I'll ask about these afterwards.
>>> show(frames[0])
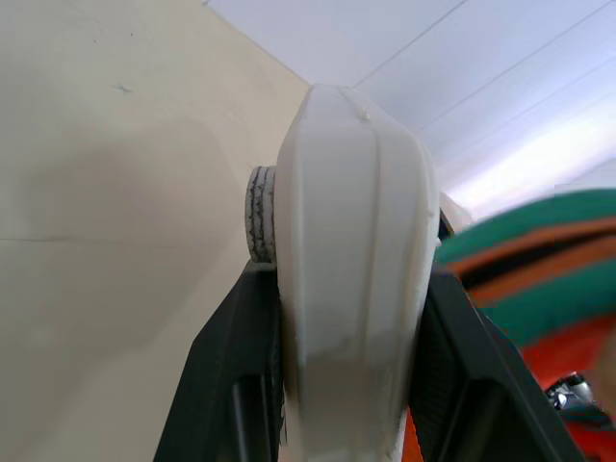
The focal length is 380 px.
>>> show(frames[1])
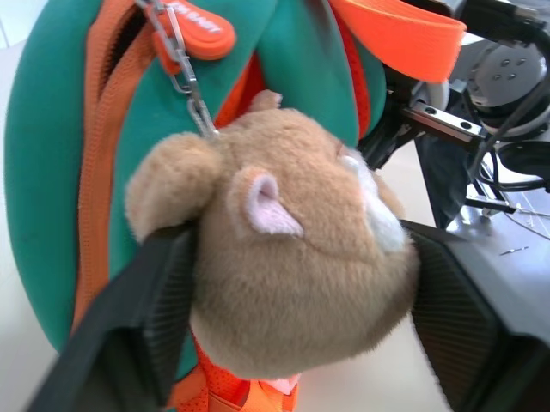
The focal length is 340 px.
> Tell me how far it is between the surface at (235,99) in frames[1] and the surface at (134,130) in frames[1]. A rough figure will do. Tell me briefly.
Around 35 millimetres.
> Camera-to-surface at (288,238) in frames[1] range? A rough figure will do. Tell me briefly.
Roughly 78 millimetres.
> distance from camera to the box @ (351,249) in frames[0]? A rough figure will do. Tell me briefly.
Roughly 63 millimetres from the viewpoint.
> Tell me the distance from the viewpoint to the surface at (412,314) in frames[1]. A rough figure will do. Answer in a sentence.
That's 89 millimetres.
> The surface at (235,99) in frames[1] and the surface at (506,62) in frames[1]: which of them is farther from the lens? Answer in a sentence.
The surface at (506,62) in frames[1] sits farther back.
